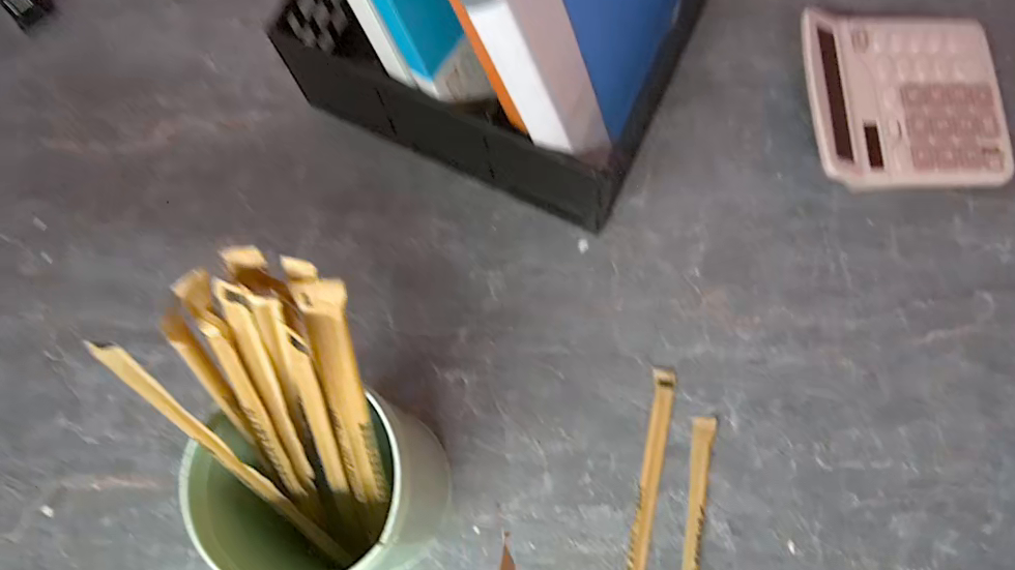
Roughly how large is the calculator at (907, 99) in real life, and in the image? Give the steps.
True size ≈ 12.1 cm
Edge pixels: (905, 19), (911, 187)
Apparent size = √((911 − 905)² + (187 − 19)²) = 168 px
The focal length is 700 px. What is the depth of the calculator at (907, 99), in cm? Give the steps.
Distance from the camera = focal length × true size ÷ apparent size = 700 × 12.1 ÷ 168 = 50.4 cm
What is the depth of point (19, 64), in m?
0.591
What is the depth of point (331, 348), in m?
0.310
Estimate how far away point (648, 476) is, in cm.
46.6
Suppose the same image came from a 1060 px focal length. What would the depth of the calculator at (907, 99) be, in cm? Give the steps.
Distance from the camera = focal length × true size ÷ apparent size = 1060 × 12.1 ÷ 168 = 76.3 cm
